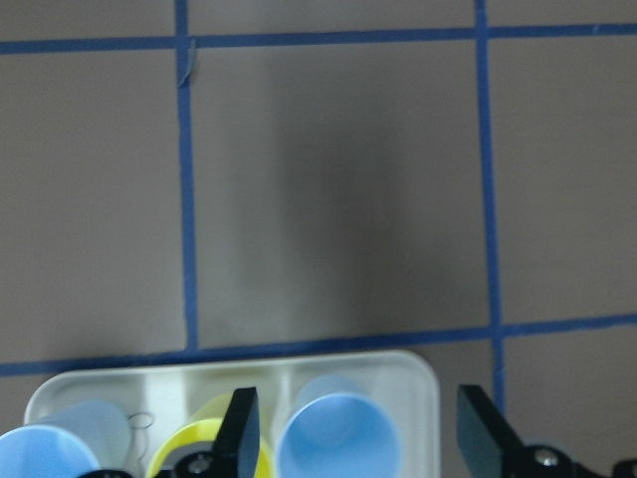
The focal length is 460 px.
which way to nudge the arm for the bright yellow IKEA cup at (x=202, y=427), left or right That's left.
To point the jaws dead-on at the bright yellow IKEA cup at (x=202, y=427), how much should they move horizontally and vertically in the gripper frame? It's 9.1 cm left and 8.1 cm down in the gripper's frame.
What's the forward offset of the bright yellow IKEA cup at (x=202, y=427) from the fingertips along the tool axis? Something like 13.6 cm.
